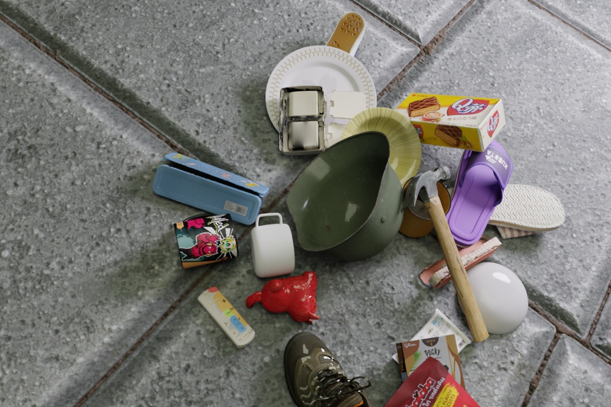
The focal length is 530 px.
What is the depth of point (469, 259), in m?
1.03
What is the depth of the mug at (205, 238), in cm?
95.7
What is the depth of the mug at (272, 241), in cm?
95.3
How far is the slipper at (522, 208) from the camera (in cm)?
113.4
